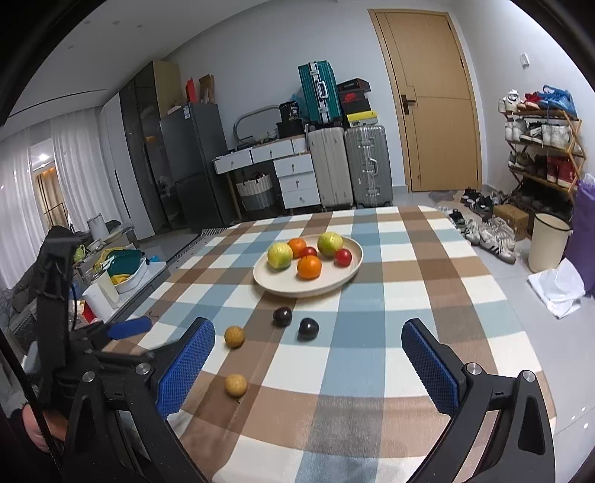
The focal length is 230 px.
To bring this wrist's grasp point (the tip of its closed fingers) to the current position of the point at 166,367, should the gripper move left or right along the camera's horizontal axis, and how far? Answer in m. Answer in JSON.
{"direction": "left", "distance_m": 0.054}

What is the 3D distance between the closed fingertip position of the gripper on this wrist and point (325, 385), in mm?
127

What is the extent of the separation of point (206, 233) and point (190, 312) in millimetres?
2150

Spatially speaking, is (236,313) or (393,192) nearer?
(236,313)

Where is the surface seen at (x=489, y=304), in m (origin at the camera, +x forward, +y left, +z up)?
(0.239, -0.252, -0.065)

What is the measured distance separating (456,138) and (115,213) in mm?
4704

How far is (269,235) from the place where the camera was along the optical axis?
61.3cm

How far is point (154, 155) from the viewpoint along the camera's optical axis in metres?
2.136

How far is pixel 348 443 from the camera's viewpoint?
14.8 cm

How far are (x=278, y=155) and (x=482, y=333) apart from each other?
78.36 inches

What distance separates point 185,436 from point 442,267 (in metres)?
0.437

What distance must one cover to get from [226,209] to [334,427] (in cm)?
242.5

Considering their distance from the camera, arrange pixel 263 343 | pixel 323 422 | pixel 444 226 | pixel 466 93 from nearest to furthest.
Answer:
pixel 323 422, pixel 263 343, pixel 444 226, pixel 466 93

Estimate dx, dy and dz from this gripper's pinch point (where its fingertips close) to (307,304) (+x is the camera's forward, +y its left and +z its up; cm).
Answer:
(20.5, 0.3, -3.2)

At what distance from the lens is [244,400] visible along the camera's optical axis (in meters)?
0.205

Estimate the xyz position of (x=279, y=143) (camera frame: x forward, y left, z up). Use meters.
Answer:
(1.812, 0.257, 1.001)

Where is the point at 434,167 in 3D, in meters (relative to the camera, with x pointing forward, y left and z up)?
(2.000, -1.315, 0.946)

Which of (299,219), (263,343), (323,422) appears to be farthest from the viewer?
(299,219)

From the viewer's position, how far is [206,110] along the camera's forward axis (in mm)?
1908

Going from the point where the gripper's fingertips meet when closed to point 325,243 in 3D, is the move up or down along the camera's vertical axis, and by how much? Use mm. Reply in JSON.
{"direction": "up", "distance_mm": 62}

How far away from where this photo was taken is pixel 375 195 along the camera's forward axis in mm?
1826

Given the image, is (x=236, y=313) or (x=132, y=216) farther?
(x=132, y=216)

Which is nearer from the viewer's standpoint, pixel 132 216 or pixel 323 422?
pixel 323 422

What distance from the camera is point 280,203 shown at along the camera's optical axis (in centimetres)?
223.5

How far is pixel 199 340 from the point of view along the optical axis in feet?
0.300

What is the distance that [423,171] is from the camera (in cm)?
206.0

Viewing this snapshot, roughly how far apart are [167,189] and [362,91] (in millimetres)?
2434
